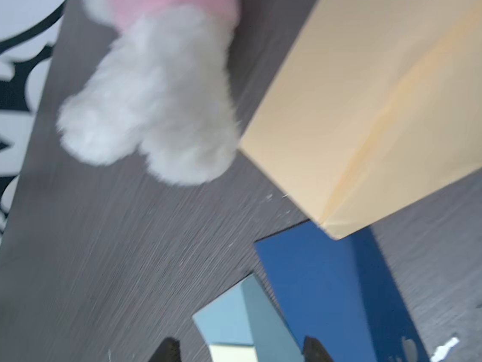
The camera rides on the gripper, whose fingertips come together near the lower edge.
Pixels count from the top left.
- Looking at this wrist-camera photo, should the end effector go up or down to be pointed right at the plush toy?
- Up.
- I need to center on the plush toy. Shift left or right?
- Left.
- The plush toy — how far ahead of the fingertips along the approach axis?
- Approximately 0.133 metres.
